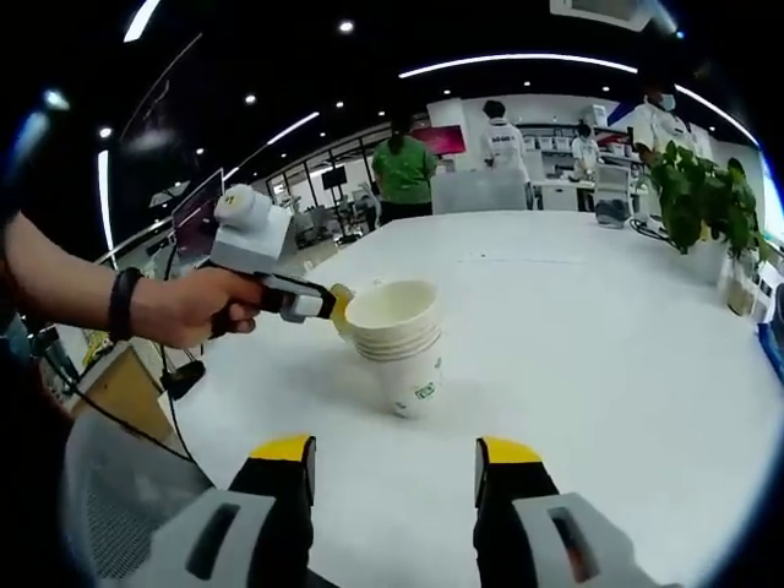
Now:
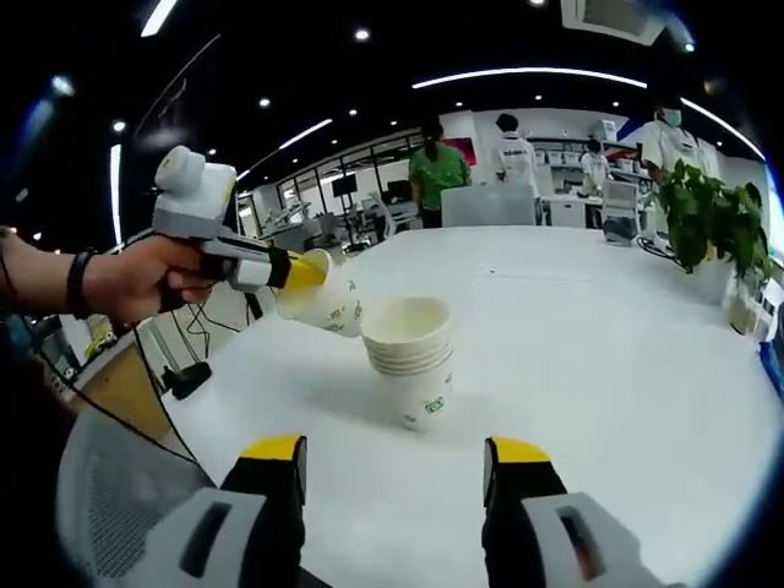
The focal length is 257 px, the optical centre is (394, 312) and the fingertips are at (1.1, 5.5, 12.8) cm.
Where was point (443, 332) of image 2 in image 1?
[429, 315]
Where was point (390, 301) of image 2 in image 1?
[377, 287]
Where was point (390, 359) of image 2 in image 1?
[375, 344]
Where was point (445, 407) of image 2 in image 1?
[435, 393]
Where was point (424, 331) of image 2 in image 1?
[409, 314]
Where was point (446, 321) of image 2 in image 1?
[432, 303]
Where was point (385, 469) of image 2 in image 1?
[377, 458]
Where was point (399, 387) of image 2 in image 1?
[388, 373]
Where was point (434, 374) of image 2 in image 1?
[422, 358]
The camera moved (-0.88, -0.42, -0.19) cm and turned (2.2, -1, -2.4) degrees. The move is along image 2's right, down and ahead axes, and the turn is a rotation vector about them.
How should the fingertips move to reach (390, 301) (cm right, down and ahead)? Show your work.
Same point in image 1: (377, 287)
Lens distortion: small
Corrected for the turn = (377, 287) rotated by (-2.2, 1, 2.4) degrees = (382, 296)
Parallax in x = 382 - 390 = -8 px, too small to triangulate
Depth ≈ 24.1 cm
Right of the camera = (x - centre x) × depth / focal length = (390 - 394) × 24.1 / 257 = -0.4 cm
Down from the camera = (y - centre y) × depth / focal length = (301 - 312) × 24.1 / 257 = -1.0 cm
From the fingertips = (right, down, depth) - fingertips = (-0.4, -1.0, 24.1) - (1.1, 5.5, 12.8) = (-1.5, -6.5, 11.3) cm
Between the fingers? no
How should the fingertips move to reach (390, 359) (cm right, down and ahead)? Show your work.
Same point in image 1: (375, 344)
Lens distortion: small
Corrected for the turn = (375, 344) rotated by (-2.2, 1, 2.4) degrees = (378, 353)
Parallax in x = 378 - 390 = -12 px
Pixels from centre = 378 - 394 = -16 px
Depth = (focal length × move right - pixels from centre × move ahead) / parallax = (257 × (-0.88) - (-16) × (-0.19)) / (-12) = (-226.16 - 3.04) / (-12) = -229.2 / (-12) = 19.1 cm
Right of the camera = (x - centre x) × depth / focal length = (390 - 394) × 19.1 / 257 = -0.3 cm
Down from the camera = (y - centre y) × depth / focal length = (359 - 312) × 19.1 / 257 = 3.5 cm
From the fingertips = (right, down, depth) - fingertips = (-0.3, 3.5, 19.1) - (1.1, 5.5, 12.8) = (-1.4, -2.0, 6.3) cm
Between the fingers? no
